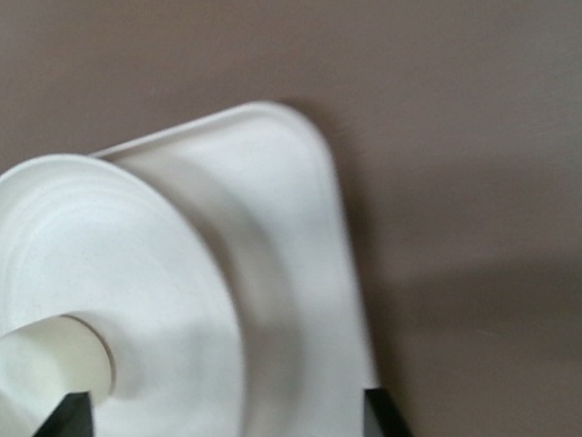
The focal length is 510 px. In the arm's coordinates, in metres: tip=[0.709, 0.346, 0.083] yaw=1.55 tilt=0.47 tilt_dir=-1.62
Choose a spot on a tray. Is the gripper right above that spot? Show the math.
Tray: pixel (298, 204)
Where the gripper would land: (309, 335)
Offset right in the picture ≈ -0.005 m
Offset up in the picture ≈ 0.059 m
Picture right, in the arm's axes = (cos(yaw), sin(yaw)) = (cos(1.55), sin(1.55)) = (0.021, 1.000)
Picture up, in the arm's axes = (-sin(yaw), cos(yaw)) = (-1.000, 0.021)
Move = offset right · picture right + offset up · picture up = -0.005 · (0.021, 1.000) + 0.059 · (-1.000, 0.021) = (-0.059, -0.004) m
Goal = tip + move = (0.709, 0.346) + (-0.059, -0.004) = (0.650, 0.342) m
Length of the move = √((-0.059)² + (-0.004)²) = 0.059 m
Lined up (within 0.02 m)? 0.059 ≥ 0.02, so no
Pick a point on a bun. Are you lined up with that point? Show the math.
Bun: pixel (49, 361)
Where the gripper would land: (309, 335)
Offset right in the picture ≈ -0.131 m
Offset up in the picture ≈ -0.023 m
Picture right, in the arm's axes = (cos(yaw), sin(yaw)) = (cos(1.55), sin(1.55)) = (0.021, 1.000)
Picture up, in the arm's axes = (-sin(yaw), cos(yaw)) = (-1.000, 0.021)
Move = offset right · picture right + offset up · picture up = -0.131 · (0.021, 1.000) + (-0.023) · (-1.000, 0.021) = (0.020, -0.131) m
Goal = tip + move = (0.709, 0.346) + (0.020, -0.131) = (0.729, 0.215) m
Length of the move = √(0.020² + (-0.131)²) = 0.133 m
Lined up (within 0.02 m)? 0.133 ≥ 0.02, so no
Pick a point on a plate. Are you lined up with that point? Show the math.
Plate: pixel (127, 281)
Where the gripper would land: (309, 335)
Offset right in the picture ≈ -0.103 m
Offset up in the picture ≈ 0.015 m
Picture right, in the arm's axes = (cos(yaw), sin(yaw)) = (cos(1.55), sin(1.55)) = (0.021, 1.000)
Picture up, in the arm's axes = (-sin(yaw), cos(yaw)) = (-1.000, 0.021)
Move = offset right · picture right + offset up · picture up = -0.103 · (0.021, 1.000) + 0.015 · (-1.000, 0.021) = (-0.017, -0.103) m
Goal = tip + move = (0.709, 0.346) + (-0.017, -0.103) = (0.692, 0.243) m
Length of the move = √((-0.017)² + (-0.103)²) = 0.104 m
Lined up (within 0.02 m)? 0.104 ≥ 0.02, so no
